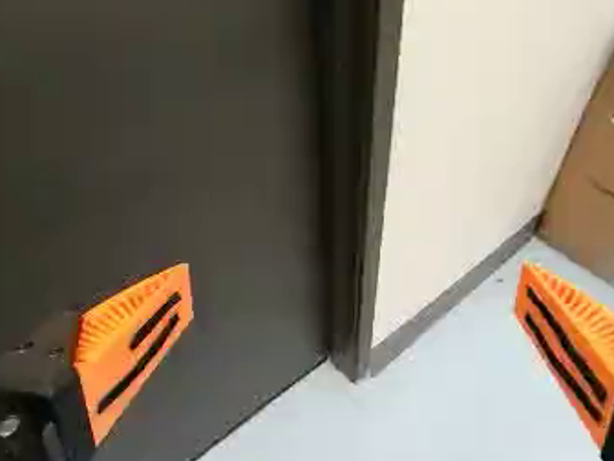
Q: From where the camera sits, does pixel column 41, row 83 lie nearer than pixel column 324, row 22? Reply YES or NO.
A: YES
Q: From where the camera sits, does pixel column 335, row 50 lie nearer than pixel column 17, row 105? Reply YES or NO.
A: NO
Q: From where the camera sits, does pixel column 432, row 418 lie nearer than pixel column 84, row 174? Reply YES or NO.
A: NO
Q: In this picture, how far from the camera is pixel column 298, row 377? Spell it out.
A: Ninety-five centimetres
